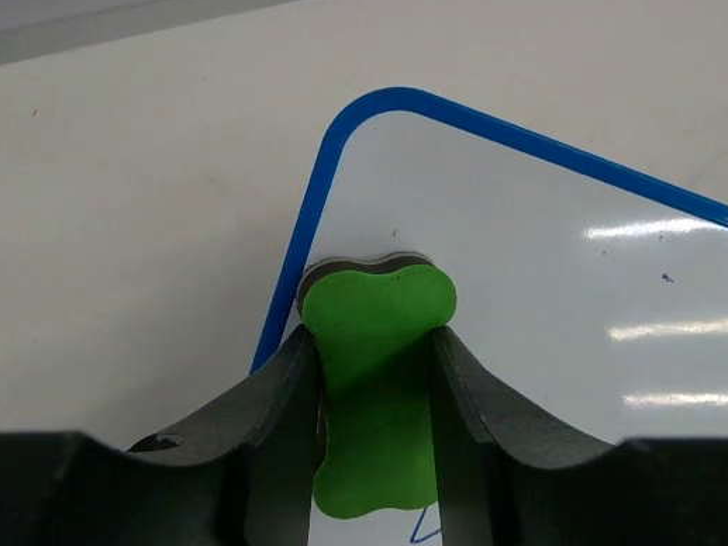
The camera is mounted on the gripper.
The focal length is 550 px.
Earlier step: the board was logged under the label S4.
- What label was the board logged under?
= S4
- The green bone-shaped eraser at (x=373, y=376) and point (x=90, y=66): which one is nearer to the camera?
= green bone-shaped eraser at (x=373, y=376)
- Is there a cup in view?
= No, there is no cup in view.
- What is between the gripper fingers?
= A green bone-shaped eraser
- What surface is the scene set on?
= A white board with a blue border, lying on a pale surface.
